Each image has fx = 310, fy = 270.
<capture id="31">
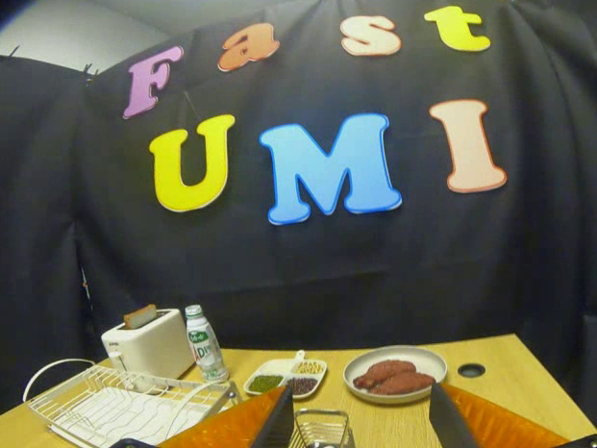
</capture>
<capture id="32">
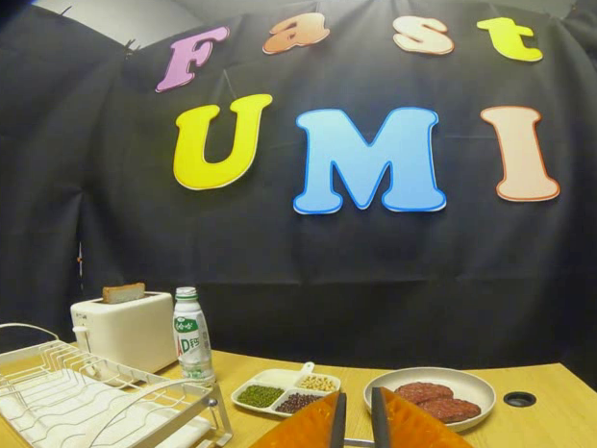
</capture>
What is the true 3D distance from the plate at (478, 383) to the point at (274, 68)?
About 995 mm, straight-line.
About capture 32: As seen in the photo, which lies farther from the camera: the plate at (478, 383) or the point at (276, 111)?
The point at (276, 111), it's more distant.
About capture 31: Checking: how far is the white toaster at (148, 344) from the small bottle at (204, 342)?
125 mm
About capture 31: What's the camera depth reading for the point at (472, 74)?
Around 720 mm.
